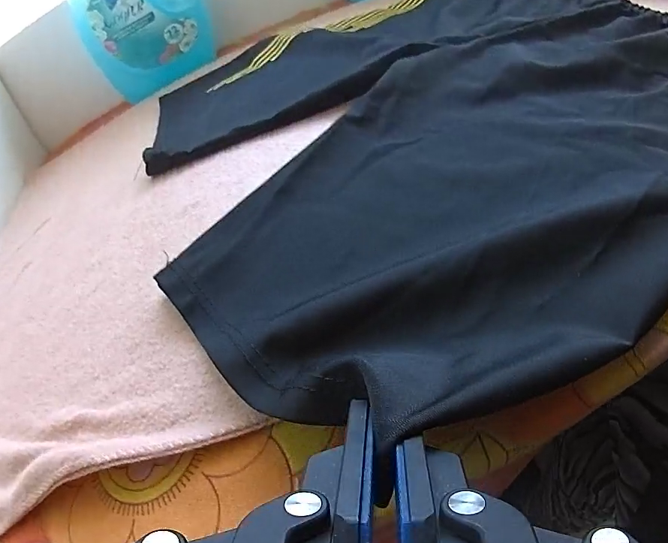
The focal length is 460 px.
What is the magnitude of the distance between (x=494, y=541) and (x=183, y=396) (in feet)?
0.515

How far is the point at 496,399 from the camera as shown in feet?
0.396

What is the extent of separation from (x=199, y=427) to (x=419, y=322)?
0.098 m

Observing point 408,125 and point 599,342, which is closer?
point 599,342

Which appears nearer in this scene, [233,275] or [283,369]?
[283,369]

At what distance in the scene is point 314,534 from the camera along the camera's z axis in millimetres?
72

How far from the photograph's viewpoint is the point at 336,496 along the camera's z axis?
0.263 ft

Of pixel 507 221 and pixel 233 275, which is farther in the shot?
pixel 233 275

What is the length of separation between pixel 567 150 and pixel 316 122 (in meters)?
0.178

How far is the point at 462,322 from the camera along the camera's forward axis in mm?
159

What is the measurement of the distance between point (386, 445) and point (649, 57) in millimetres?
323

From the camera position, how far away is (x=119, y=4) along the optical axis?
465 millimetres

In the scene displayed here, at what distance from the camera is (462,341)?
6.02 inches

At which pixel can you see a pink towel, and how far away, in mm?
(77, 321), 257 mm

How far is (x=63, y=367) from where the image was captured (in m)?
0.232

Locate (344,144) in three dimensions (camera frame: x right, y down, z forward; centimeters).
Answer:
(0.5, -7.5, 26.5)

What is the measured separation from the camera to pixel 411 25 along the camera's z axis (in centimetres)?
40.5

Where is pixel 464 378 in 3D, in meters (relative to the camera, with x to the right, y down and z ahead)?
(0.039, 0.032, 0.132)
